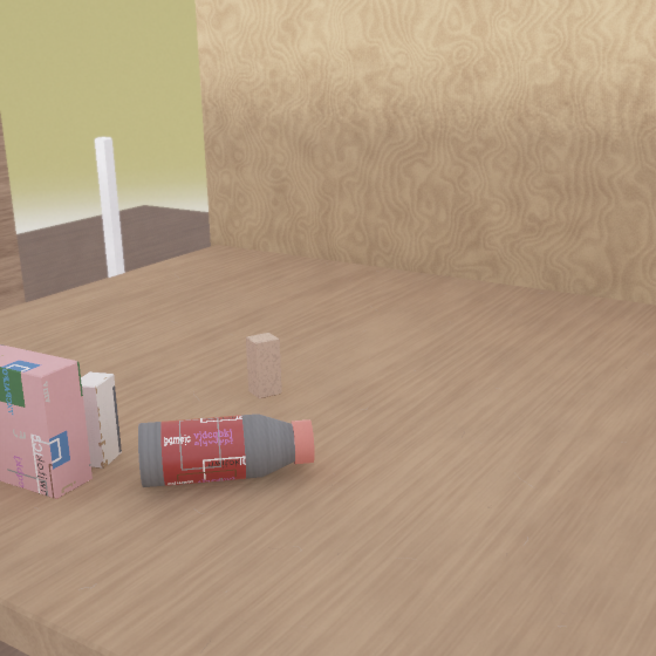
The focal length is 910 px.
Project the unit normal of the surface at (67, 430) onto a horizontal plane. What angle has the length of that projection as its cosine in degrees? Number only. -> 0
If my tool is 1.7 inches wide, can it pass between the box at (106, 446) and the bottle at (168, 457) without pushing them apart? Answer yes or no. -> no
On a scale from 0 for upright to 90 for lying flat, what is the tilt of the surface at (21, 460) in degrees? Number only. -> 0
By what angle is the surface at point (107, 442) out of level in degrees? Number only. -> 89
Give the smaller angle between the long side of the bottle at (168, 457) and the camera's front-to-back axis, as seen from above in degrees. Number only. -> 82
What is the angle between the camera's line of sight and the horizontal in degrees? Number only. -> 18
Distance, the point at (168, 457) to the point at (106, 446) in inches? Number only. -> 2.9
